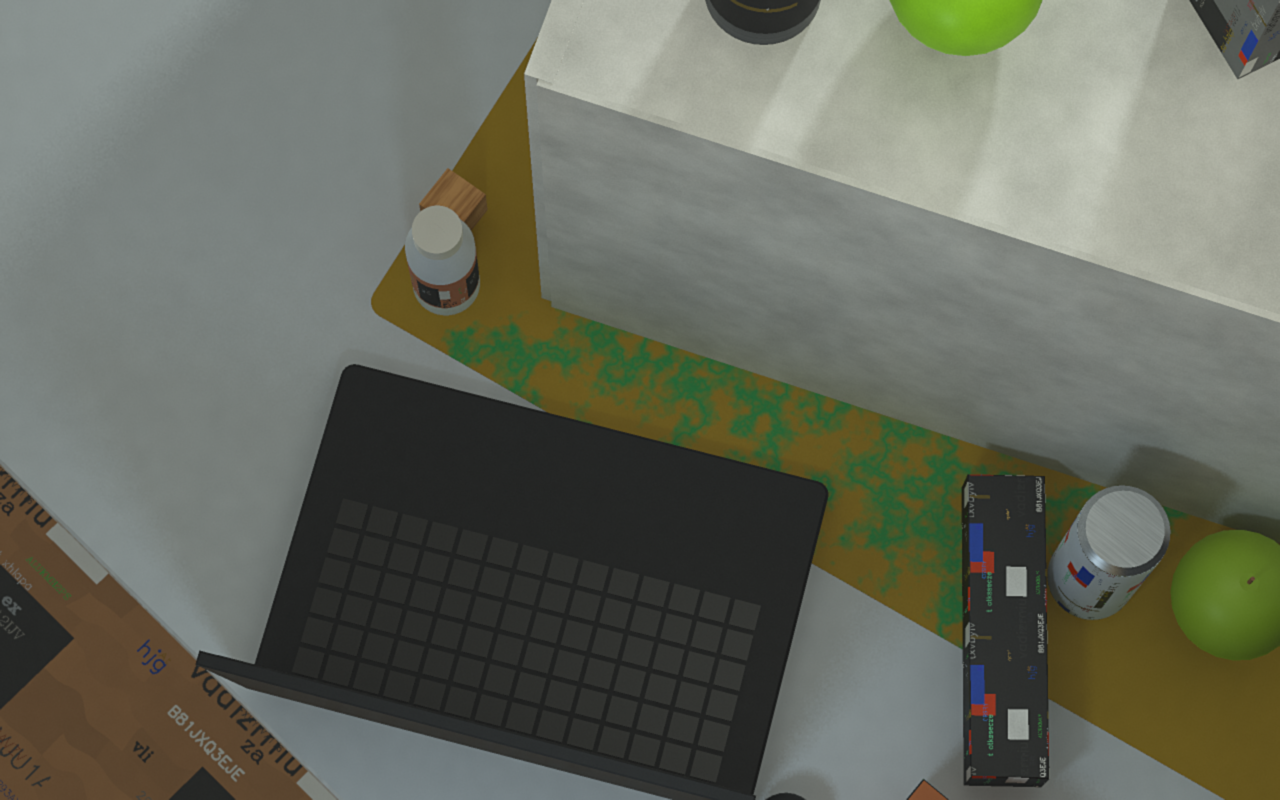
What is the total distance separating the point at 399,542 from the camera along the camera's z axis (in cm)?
184.3

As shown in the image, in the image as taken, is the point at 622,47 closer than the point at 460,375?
Yes

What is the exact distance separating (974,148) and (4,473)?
1.232 metres

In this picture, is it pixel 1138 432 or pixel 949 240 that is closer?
pixel 949 240

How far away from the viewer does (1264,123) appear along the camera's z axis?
5.020 ft

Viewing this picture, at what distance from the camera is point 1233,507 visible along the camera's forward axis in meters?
1.820

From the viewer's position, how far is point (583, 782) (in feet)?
5.962

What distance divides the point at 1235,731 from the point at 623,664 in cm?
37.2

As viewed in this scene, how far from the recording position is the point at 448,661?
1.823m

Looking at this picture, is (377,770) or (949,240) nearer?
(949,240)

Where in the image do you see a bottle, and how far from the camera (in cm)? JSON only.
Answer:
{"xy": [442, 261], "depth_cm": 181.1}

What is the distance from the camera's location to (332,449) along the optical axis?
6.097ft

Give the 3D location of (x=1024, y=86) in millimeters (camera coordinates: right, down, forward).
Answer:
(195, -159, 1535)

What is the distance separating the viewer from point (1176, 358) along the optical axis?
160.2 cm

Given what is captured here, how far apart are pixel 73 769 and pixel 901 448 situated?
0.894 meters

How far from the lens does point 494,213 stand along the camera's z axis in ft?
6.275

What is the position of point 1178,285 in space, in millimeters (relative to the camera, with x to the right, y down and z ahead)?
(268, -57, 1507)

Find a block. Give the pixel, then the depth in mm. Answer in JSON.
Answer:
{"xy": [457, 198], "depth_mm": 1884}

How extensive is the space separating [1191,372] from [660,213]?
0.299 m
